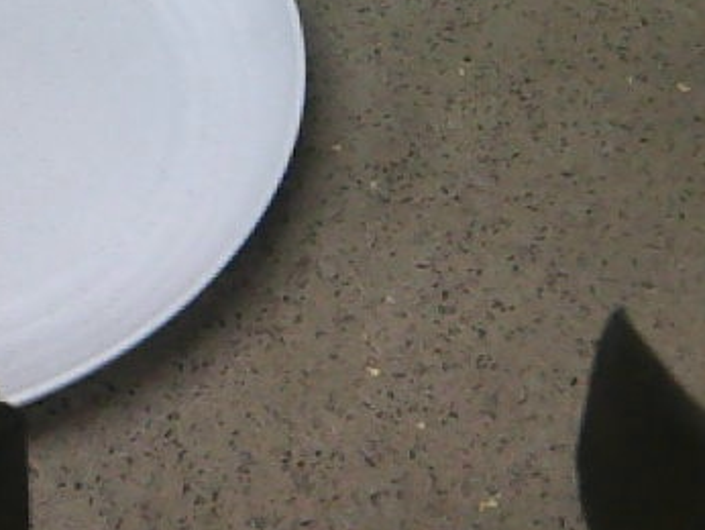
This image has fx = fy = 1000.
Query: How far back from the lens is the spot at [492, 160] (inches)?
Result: 12.4 in
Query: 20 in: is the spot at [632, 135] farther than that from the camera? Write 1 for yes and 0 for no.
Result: 0
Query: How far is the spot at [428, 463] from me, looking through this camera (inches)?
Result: 10.5 in
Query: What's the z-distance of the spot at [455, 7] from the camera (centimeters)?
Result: 34.5 cm
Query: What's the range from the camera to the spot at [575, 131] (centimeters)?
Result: 32.5 cm
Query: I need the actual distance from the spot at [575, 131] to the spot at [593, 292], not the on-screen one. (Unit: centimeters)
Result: 5.7 cm
